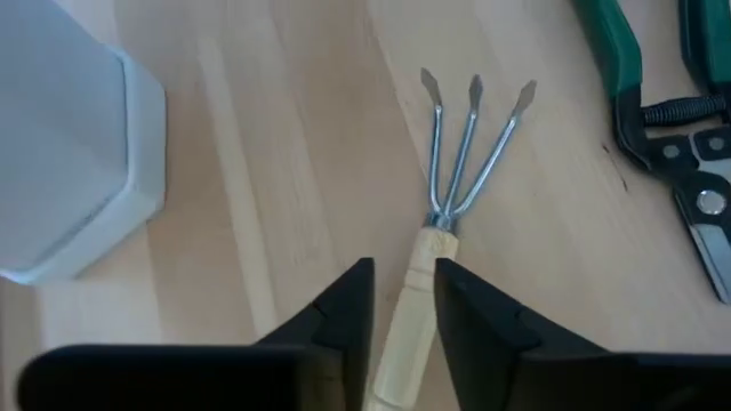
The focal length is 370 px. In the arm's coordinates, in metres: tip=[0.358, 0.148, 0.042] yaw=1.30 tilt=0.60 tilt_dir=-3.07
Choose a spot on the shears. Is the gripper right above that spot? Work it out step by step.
Shears: at (663, 137)
Going straight down, the gripper lands at: (416, 277)
Offset right in the image ≈ 0.094 m
Offset up in the image ≈ 0.051 m
Image right, in the arm's axes = (cos(yaw), sin(yaw)) = (cos(1.30), sin(1.30)) = (0.267, 0.964)
Image up, in the arm's axes = (-sin(yaw), cos(yaw)) = (-0.964, 0.267)
Move = offset right * image right + offset up * image up = 0.094 * (0.267, 0.964) + 0.051 * (-0.964, 0.267) = (-0.024, 0.104) m
New position = tip + move = (0.358, 0.148) + (-0.024, 0.104) = (0.334, 0.252) m
Distance to move = sqrt((-0.024)^2 + 0.104^2) = 0.107 m
Lined up (within 0.02 m)? 0.107 >= 0.02, so no
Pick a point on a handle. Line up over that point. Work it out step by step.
Handle: at (411, 325)
Going straight down, the gripper lands at: (416, 277)
Offset right in the image ≈ -0.002 m
Offset up in the image ≈ -0.018 m
Image right, in the arm's axes = (cos(yaw), sin(yaw)) = (cos(1.30), sin(1.30)) = (0.267, 0.964)
Image up, in the arm's axes = (-sin(yaw), cos(yaw)) = (-0.964, 0.267)
Move = offset right * image right + offset up * image up = -0.002 * (0.267, 0.964) + (-0.018) * (-0.964, 0.267) = (0.017, -0.007) m
New position = tip + move = (0.358, 0.148) + (0.017, -0.007) = (0.375, 0.141) m
Distance to move = sqrt(0.017^2 + (-0.007)^2) = 0.018 m
Lined up before moving (within 0.02 m)? 0.018 < 0.02, so yes
